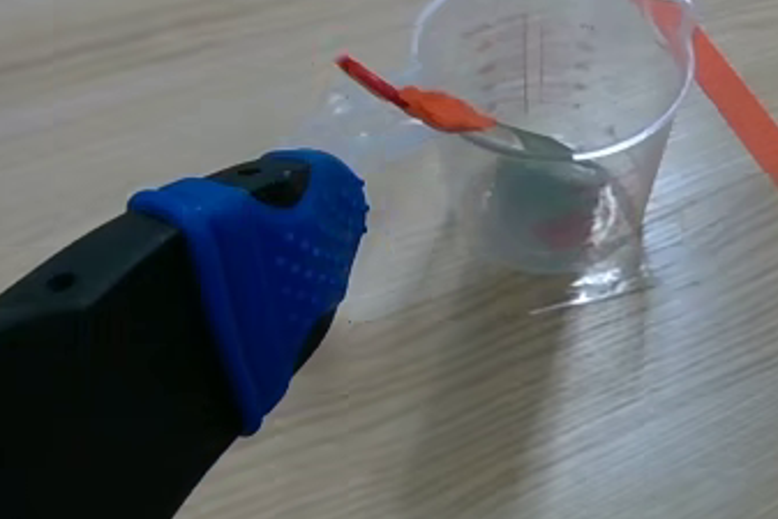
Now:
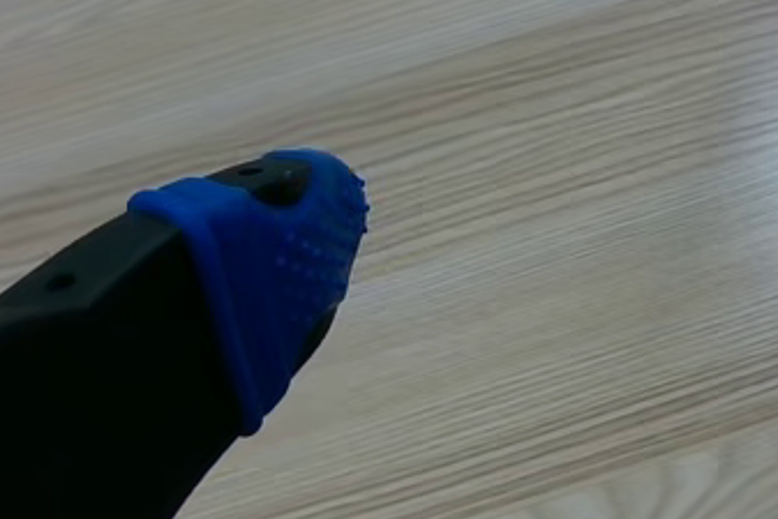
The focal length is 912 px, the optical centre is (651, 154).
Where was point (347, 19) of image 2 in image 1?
out of view
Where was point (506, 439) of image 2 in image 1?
out of view
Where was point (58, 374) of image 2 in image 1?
on the gripper
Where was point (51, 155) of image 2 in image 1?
out of view
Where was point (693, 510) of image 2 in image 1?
out of view
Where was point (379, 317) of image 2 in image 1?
out of view
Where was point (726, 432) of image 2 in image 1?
out of view
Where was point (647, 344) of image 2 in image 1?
out of view
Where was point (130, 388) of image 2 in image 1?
on the gripper
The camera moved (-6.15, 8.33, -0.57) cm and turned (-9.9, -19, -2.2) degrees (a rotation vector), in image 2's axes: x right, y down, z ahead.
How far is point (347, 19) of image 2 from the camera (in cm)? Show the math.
Same point in image 1: out of view, so can't triangulate
Depth ≈ 36.1 cm
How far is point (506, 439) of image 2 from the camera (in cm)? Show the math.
Same point in image 1: out of view, so can't triangulate
Depth ≈ 26.9 cm
